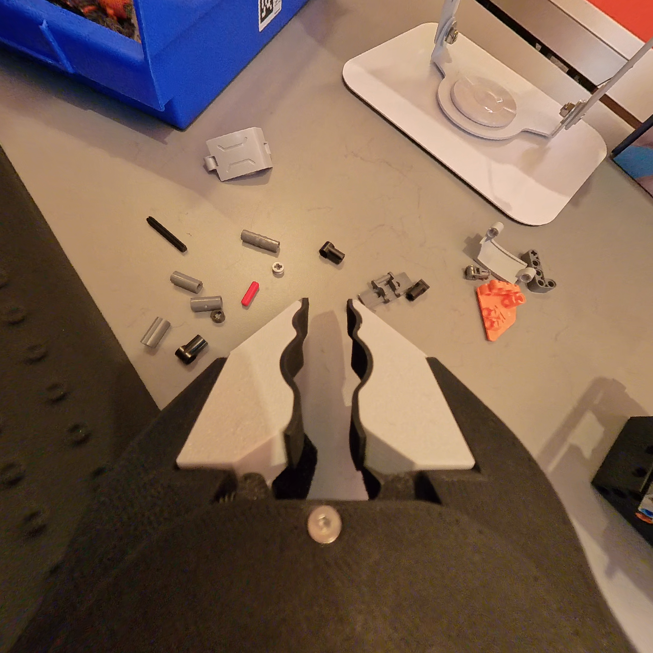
In camera coordinates, the grey link at (383, 288) has a depth of 7.1 inches.
In camera coordinates, the grey table at (319, 191) has a depth of 8.2 inches.
In camera coordinates, the black block at (630, 462) has a depth of 6.1 inches.
In camera coordinates, the red pin at (250, 293) has a depth of 6.7 inches.
In camera coordinates, point (227, 117) has a depth of 8.7 inches.
In camera coordinates, the white stand at (484, 173) has a depth of 9.3 inches.
Comparing the orange plate at (498, 309) with point (58, 449), the nearer to the camera is point (58, 449).
The offset in depth of point (106, 132) relative to point (489, 423) is 5.0 inches.
